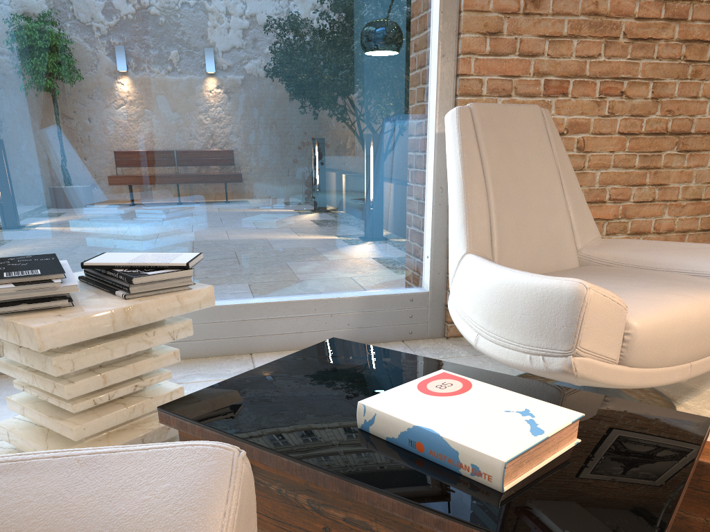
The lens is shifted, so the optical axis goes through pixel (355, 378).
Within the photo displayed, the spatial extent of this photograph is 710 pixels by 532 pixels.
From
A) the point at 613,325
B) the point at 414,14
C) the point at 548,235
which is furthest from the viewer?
the point at 414,14

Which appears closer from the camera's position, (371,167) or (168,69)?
(168,69)

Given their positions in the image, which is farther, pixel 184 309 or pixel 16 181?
pixel 16 181

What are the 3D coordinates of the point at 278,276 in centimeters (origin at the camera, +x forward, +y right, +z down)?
(263, -33, -44)

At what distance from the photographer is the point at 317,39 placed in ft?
7.69

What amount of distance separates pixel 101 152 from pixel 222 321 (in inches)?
30.9

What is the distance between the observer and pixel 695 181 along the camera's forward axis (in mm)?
2845

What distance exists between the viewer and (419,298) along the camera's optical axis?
276 centimetres

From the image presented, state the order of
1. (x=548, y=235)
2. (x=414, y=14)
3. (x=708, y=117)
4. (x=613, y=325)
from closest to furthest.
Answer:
1. (x=613, y=325)
2. (x=548, y=235)
3. (x=414, y=14)
4. (x=708, y=117)

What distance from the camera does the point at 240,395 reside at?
1317mm

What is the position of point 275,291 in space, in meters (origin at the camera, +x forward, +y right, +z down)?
(2.65, -0.35, -0.38)

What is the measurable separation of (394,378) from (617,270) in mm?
1188

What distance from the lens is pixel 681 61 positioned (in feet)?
8.61

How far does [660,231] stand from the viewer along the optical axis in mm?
2893

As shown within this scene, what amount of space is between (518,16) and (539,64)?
202 millimetres

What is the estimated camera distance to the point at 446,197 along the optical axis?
2623 millimetres

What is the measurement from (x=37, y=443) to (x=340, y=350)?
0.82 m

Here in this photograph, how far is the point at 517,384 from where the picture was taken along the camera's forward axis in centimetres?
137

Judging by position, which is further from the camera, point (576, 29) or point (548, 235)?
point (576, 29)

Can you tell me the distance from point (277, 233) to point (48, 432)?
4.29ft

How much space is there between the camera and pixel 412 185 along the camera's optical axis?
2631 mm

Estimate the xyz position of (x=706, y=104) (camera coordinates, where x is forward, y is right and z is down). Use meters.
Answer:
(2.72, 1.59, -1.23)

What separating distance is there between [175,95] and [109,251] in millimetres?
656
